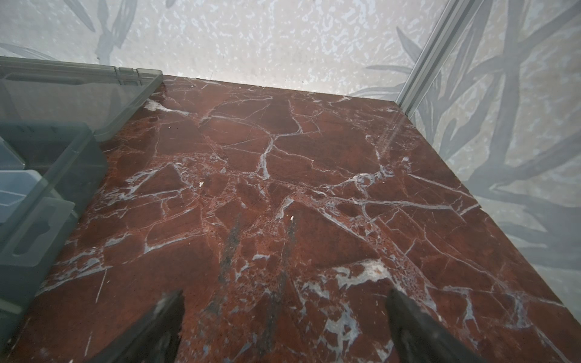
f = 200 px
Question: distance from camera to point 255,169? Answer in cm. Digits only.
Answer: 24.5

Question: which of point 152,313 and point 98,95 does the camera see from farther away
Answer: point 98,95

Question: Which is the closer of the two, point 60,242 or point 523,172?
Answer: point 60,242

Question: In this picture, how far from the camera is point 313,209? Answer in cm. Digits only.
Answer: 21.9

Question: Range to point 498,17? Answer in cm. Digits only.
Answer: 29.9

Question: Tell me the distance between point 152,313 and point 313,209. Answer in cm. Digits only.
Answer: 16.4

